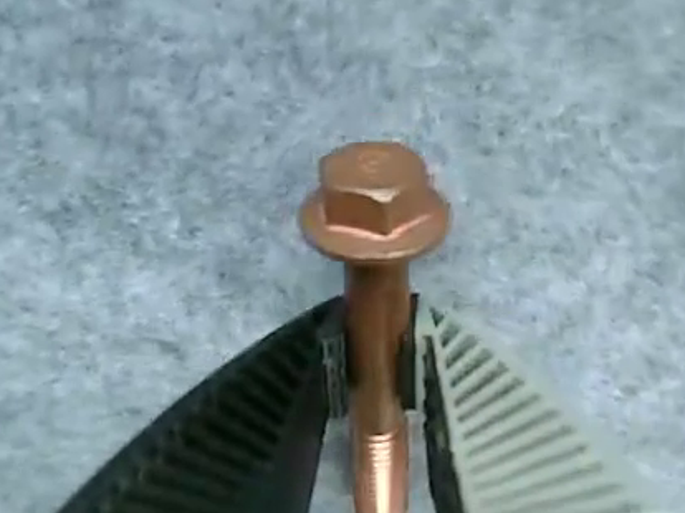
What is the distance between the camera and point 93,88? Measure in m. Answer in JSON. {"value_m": 0.116}
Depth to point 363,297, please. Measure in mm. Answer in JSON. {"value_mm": 110}
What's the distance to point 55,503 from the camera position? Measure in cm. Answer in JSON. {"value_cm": 14.8}
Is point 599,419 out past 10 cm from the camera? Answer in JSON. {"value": true}
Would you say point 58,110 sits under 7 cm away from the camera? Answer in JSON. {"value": false}
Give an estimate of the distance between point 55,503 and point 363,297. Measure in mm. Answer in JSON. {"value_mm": 79}
